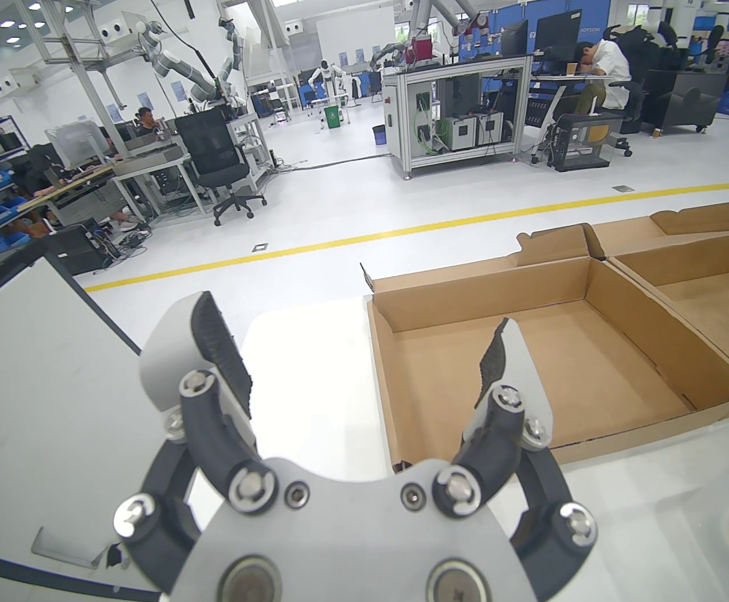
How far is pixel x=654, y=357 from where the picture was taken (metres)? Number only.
0.30
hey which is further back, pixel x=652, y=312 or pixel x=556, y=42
pixel x=556, y=42
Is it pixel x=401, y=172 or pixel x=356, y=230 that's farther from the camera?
pixel x=401, y=172
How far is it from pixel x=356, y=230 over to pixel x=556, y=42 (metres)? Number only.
2.45
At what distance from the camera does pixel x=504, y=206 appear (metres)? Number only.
2.18
